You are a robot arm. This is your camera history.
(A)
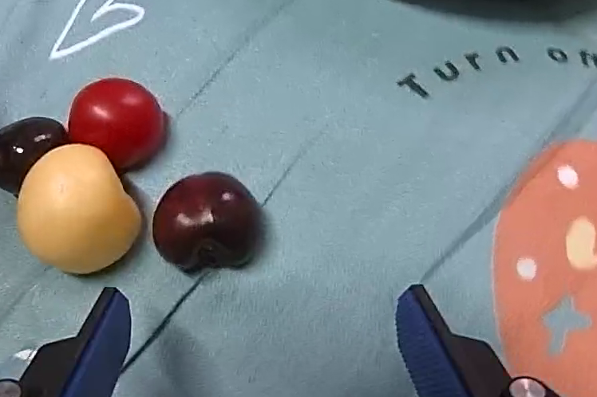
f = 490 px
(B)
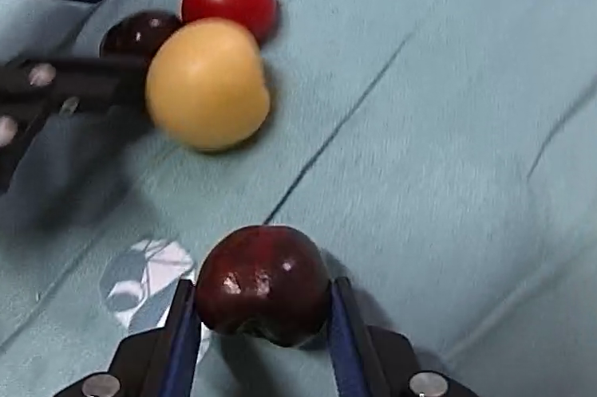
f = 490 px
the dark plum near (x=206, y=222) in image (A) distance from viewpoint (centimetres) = 14
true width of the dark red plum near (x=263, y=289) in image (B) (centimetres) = 3
